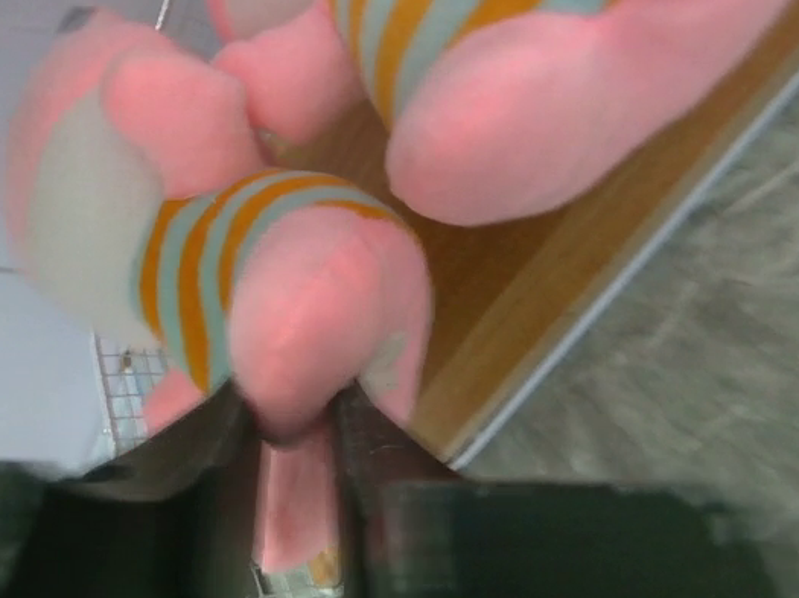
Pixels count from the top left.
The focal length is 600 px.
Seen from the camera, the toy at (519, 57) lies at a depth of ten centimetres.
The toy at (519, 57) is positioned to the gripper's right.
